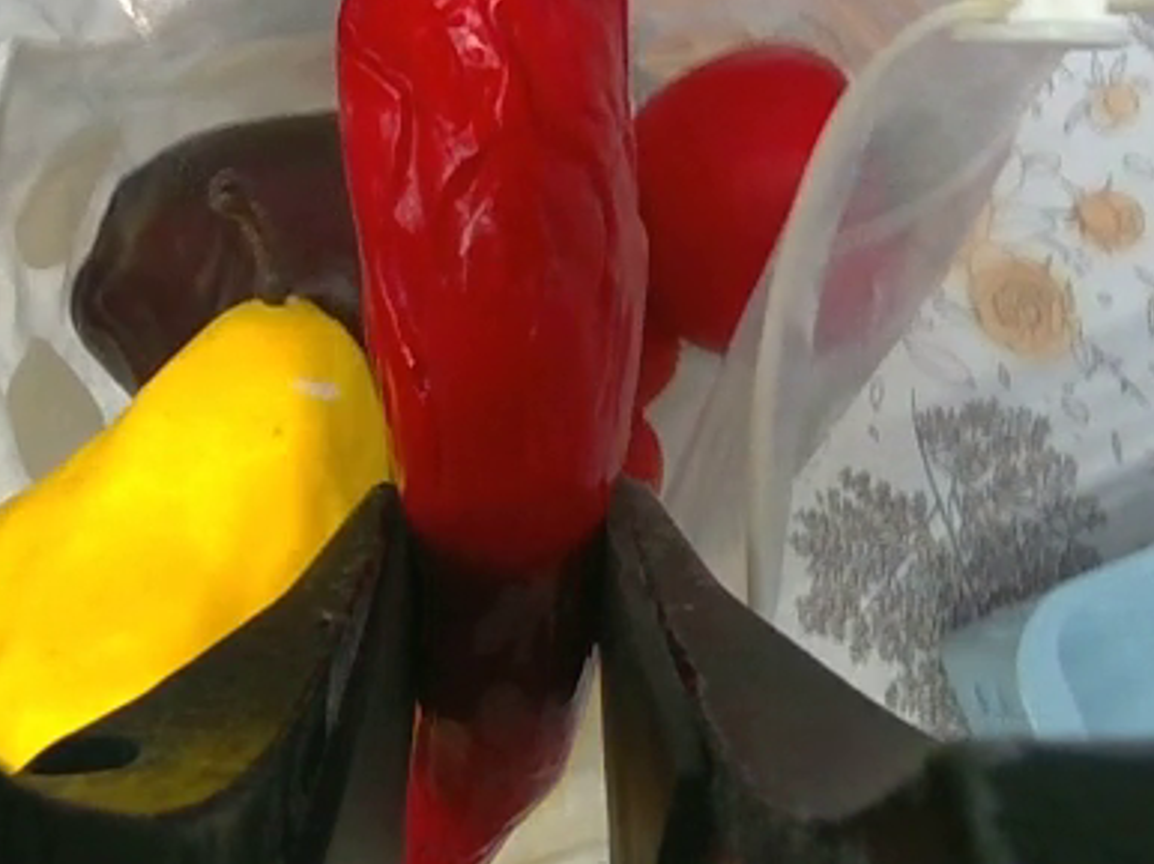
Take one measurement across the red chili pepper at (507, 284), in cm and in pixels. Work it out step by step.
True size ~ 2.6 cm
Edge pixels: (362, 295), (645, 275)
Size in pixels = sqrt((645 - 362)**2 + (295 - 275)**2) = 284 px
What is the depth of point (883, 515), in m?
0.357
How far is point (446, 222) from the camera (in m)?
0.110
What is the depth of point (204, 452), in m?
0.166
